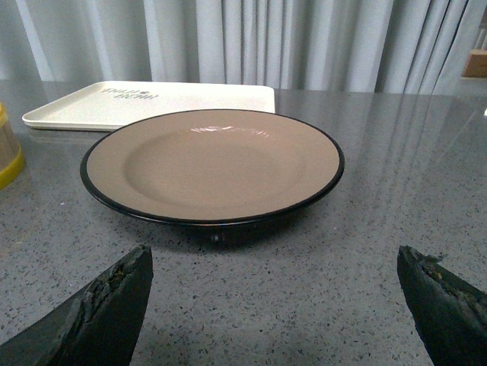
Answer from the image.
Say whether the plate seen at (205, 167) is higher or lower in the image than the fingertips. Higher.
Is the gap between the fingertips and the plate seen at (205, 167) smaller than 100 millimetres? Nope.
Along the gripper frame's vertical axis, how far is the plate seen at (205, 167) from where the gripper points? 67 millimetres down.
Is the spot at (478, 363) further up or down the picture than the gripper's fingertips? Down.
